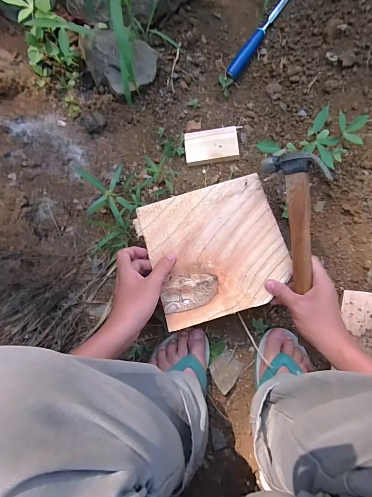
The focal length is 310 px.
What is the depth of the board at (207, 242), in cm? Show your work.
Endpoints: (151, 266), (279, 227)
True size ≈ 20.6 cm
Size in the image = sqrt((279 - 151)^2 + (266 - 227)^2) = 134 px
Depth = focal length * true size / size in the image = 310 * 20.6 / 134 = 47.7 cm
